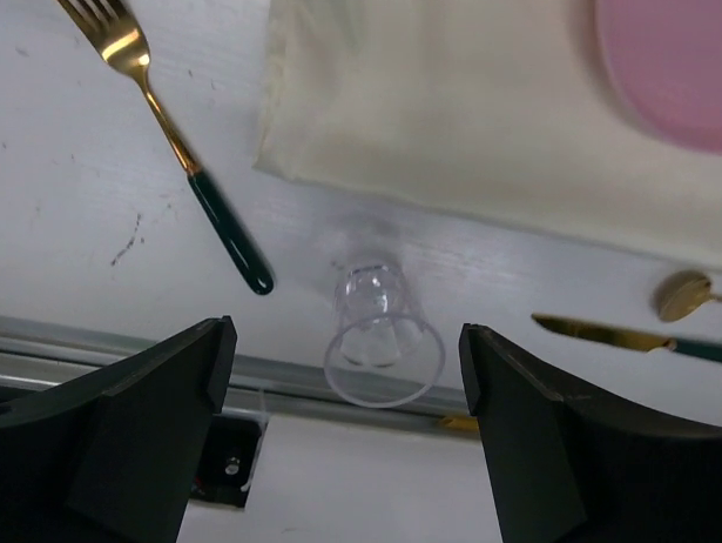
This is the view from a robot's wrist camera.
further back: the point at (442, 141) or the point at (534, 505) ... the point at (442, 141)
depth of the point at (176, 279) ... 28.3 centimeters
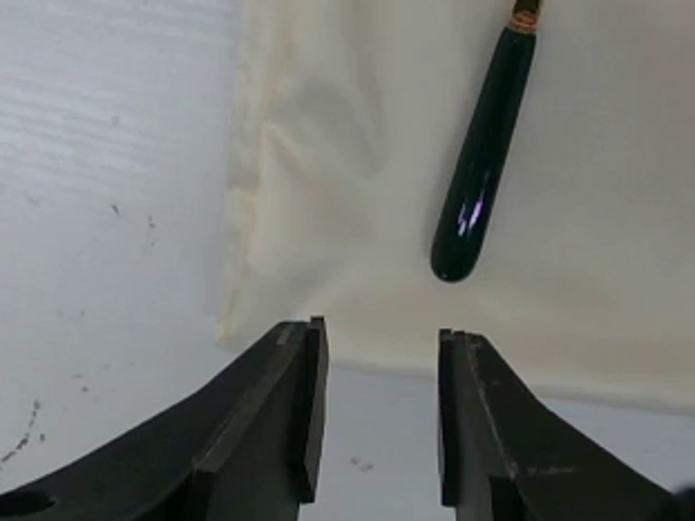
further back: the point at (144, 92) or the point at (669, 423) ... the point at (669, 423)
depth of the point at (231, 269) ... 28.6 centimeters
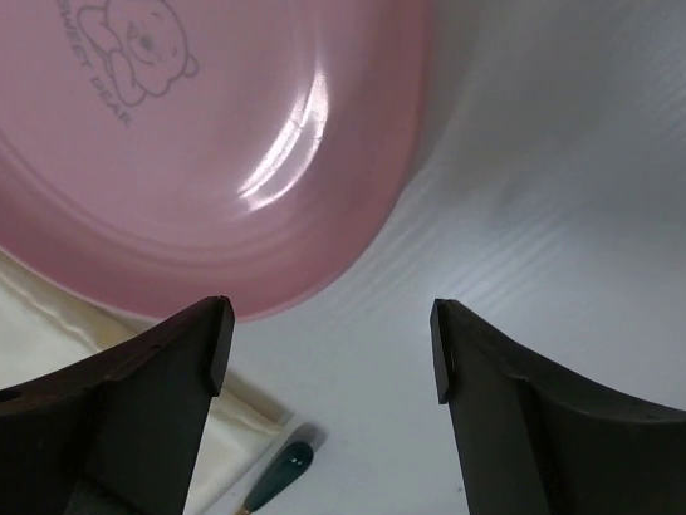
further back: the point at (305, 338) or the point at (527, 143) ... the point at (305, 338)
depth of the point at (250, 314) ... 19.1 centimeters
